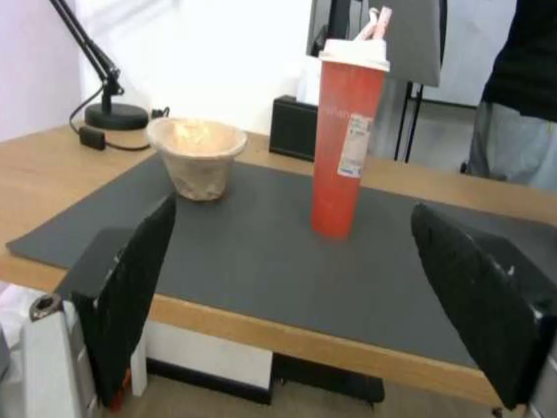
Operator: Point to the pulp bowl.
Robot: (197, 156)
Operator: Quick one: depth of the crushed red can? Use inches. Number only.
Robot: not in view
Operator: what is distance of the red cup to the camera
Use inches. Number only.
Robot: 15.8
